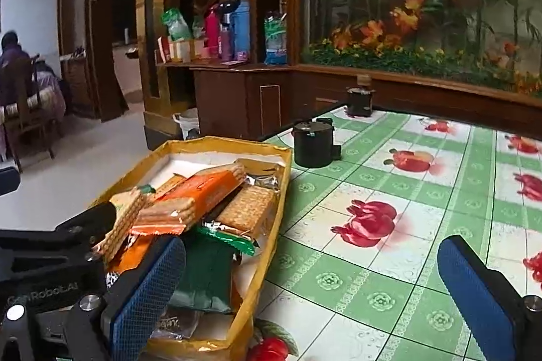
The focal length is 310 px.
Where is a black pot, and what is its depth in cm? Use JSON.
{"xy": [314, 150], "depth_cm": 44.1}
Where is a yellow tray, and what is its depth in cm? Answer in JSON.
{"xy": [222, 356], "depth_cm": 14.1}
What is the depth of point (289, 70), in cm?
152.9
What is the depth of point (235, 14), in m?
1.633
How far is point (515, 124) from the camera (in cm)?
108.9
